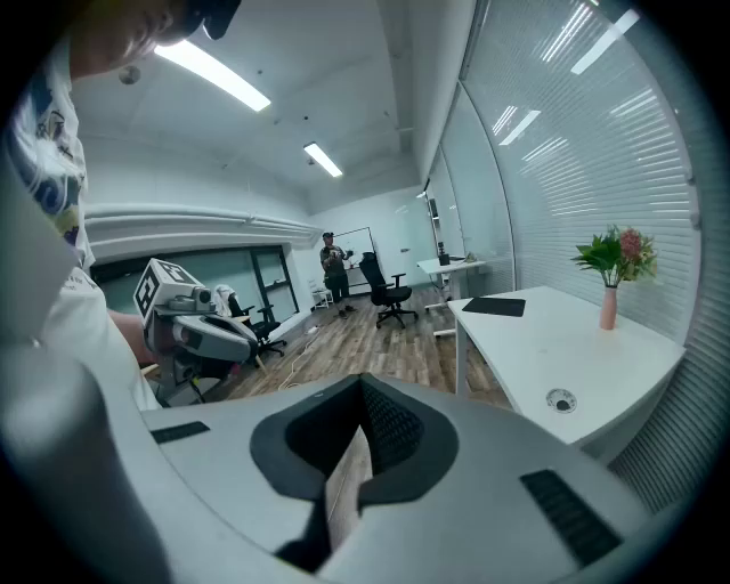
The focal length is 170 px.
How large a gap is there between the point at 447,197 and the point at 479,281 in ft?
4.745

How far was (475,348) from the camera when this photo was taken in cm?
155.6

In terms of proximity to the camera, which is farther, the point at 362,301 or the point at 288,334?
the point at 362,301

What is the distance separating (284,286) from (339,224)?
229.8 centimetres

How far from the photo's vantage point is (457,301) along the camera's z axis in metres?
0.886

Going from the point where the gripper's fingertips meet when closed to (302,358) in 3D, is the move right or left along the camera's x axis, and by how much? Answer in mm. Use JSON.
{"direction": "left", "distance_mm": 834}

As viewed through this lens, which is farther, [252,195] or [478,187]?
[252,195]

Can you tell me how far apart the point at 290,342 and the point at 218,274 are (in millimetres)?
1777

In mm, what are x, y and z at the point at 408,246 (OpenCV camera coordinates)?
(1188, -1074, 4379)

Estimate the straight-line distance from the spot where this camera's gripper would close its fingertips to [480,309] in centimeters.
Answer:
80.8

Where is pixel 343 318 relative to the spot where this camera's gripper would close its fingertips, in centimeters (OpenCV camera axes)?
(-39.7, 58.0, 332.3)

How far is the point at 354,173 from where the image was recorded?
435.6 centimetres

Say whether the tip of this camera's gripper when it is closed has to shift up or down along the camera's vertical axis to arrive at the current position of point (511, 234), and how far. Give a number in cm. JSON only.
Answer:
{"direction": "up", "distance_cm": 44.4}

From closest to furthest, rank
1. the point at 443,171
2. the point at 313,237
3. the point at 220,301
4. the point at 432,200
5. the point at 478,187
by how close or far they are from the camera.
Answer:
the point at 478,187, the point at 220,301, the point at 443,171, the point at 432,200, the point at 313,237

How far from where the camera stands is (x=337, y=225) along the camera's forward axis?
4.736m

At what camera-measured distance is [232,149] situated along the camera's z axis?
80.13 inches

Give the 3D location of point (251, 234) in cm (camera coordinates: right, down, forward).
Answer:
(-204.3, -97.0, 273.1)

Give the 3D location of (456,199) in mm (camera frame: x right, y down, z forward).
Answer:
(1248, -1191, 1993)

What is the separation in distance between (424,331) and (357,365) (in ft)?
3.314

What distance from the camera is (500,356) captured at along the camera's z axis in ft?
1.258

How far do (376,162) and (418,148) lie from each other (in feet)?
4.541

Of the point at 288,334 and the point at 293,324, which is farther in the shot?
the point at 293,324

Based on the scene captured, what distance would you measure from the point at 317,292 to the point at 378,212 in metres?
2.769

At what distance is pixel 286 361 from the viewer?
2.200 meters

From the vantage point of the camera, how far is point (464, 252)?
2140 mm

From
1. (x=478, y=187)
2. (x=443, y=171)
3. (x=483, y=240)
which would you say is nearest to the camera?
(x=478, y=187)

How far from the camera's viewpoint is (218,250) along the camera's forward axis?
100.17 inches
